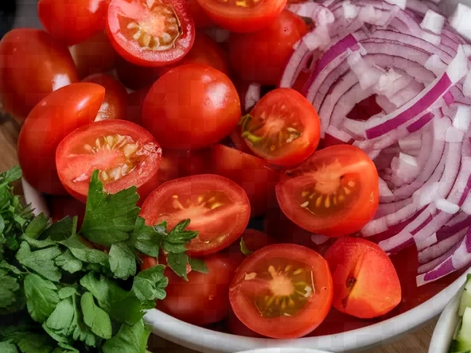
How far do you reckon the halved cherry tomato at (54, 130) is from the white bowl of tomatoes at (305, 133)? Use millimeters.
67 millimeters.
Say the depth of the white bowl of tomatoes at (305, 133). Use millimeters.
374 millimeters.
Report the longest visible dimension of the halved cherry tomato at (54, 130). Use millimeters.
30 millimeters.
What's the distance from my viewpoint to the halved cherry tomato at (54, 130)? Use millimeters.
374 millimeters.
